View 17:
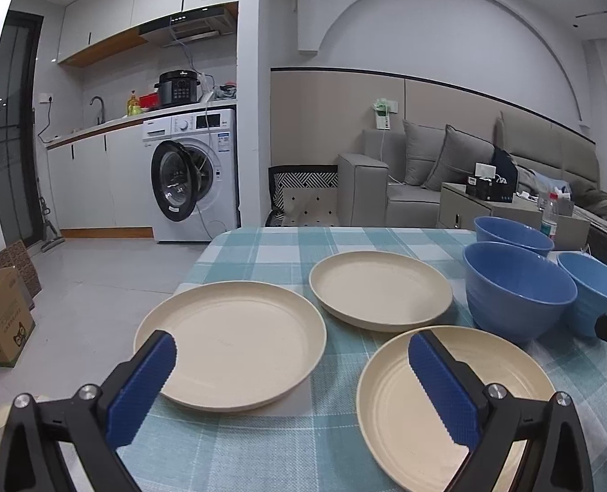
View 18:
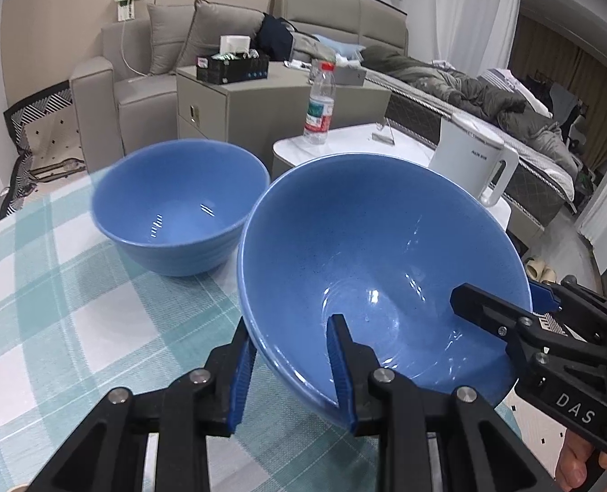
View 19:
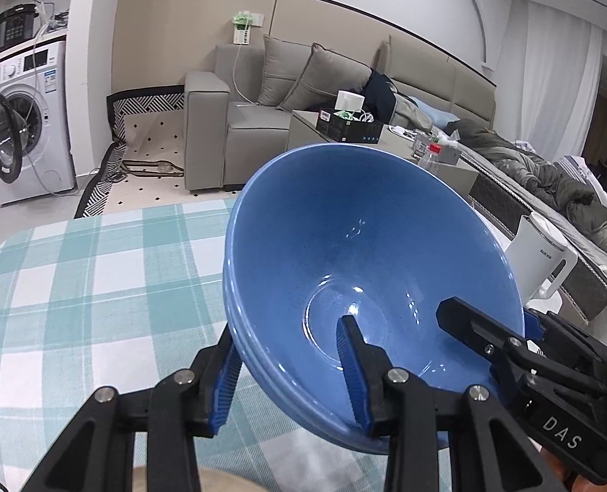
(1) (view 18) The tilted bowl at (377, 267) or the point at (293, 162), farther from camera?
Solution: The point at (293, 162).
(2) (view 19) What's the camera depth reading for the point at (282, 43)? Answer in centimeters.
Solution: 133.7 centimetres.
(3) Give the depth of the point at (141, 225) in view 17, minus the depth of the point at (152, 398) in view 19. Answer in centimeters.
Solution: 175.0 centimetres.
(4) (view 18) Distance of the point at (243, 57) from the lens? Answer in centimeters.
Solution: 64.9 centimetres.
